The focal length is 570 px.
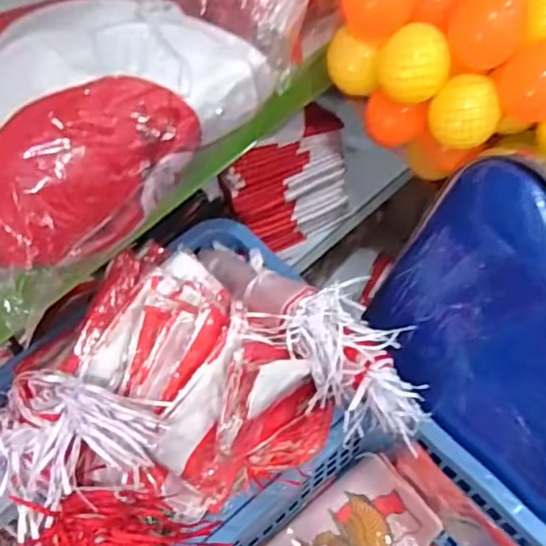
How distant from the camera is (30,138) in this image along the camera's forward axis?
44.0 cm

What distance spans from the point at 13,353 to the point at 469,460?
0.556m

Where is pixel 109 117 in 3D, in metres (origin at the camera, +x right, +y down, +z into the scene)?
(-0.121, -0.108, 0.444)

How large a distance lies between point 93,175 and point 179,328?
205 mm

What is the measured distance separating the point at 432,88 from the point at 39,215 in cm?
33.8

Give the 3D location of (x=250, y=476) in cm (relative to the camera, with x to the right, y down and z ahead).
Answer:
(-2.5, 22.8, 59.8)

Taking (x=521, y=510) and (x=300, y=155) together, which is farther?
(x=300, y=155)

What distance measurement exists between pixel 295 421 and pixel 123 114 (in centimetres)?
38.0

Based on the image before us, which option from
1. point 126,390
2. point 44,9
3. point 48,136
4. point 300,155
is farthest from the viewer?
point 300,155

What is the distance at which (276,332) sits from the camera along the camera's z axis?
623mm

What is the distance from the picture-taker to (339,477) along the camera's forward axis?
27.93 inches

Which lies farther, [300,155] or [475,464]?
[300,155]

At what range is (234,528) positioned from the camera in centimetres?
58.0

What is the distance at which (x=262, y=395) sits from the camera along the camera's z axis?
22.39 inches

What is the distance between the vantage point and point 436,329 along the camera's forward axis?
0.675 meters

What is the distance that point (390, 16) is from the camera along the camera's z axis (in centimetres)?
51.5

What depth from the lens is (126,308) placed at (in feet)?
2.029

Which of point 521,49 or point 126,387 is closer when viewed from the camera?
point 521,49

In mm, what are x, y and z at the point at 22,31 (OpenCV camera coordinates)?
(-189, -176, 467)

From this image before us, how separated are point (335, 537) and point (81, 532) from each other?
1.099 feet

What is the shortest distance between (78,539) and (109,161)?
1.003 feet

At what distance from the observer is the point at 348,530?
65.9cm

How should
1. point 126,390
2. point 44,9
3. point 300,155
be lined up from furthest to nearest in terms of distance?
1. point 300,155
2. point 126,390
3. point 44,9
